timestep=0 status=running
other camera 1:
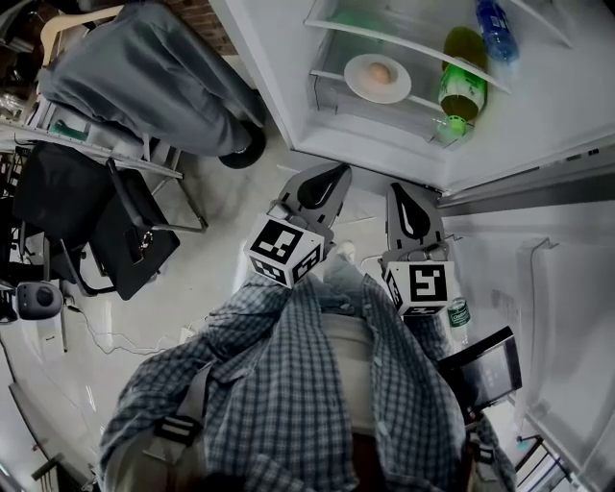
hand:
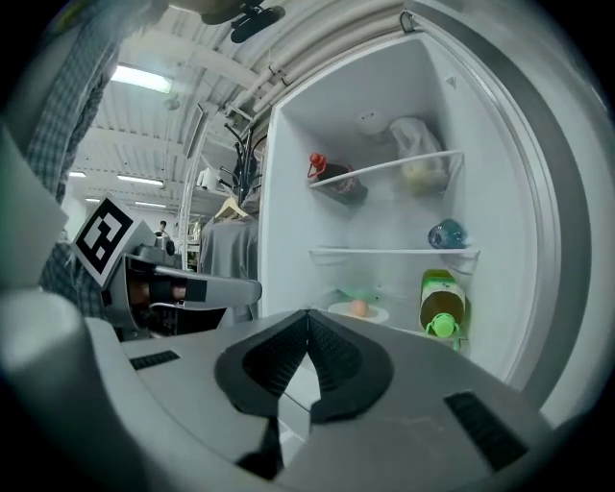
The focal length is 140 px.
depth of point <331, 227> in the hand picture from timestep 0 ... 53 centimetres
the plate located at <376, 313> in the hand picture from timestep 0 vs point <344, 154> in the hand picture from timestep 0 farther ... point <344, 154> in the hand picture from timestep 0
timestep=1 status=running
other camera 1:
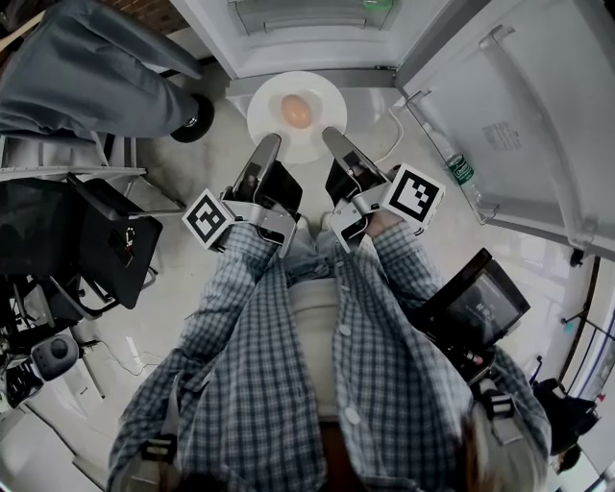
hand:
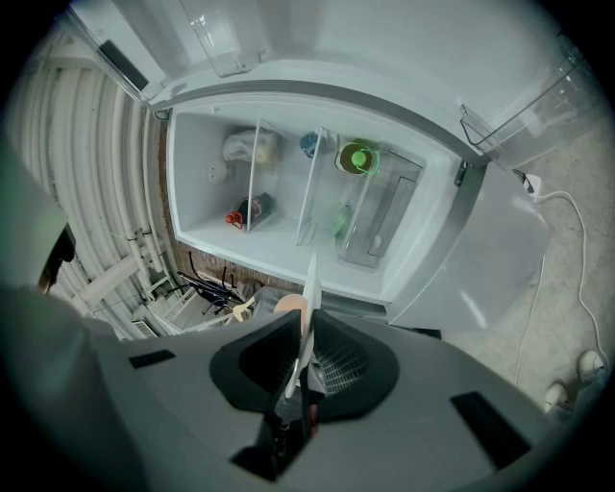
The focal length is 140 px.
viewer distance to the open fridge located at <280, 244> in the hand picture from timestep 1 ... 53 centimetres
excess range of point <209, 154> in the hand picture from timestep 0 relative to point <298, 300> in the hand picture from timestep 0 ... 69 centimetres
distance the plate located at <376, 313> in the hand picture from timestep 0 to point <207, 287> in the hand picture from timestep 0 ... 36 centimetres
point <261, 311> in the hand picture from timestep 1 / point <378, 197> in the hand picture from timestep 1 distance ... 72 centimetres
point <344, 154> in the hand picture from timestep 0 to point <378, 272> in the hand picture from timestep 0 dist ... 50 centimetres
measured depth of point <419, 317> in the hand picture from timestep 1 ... 33 centimetres
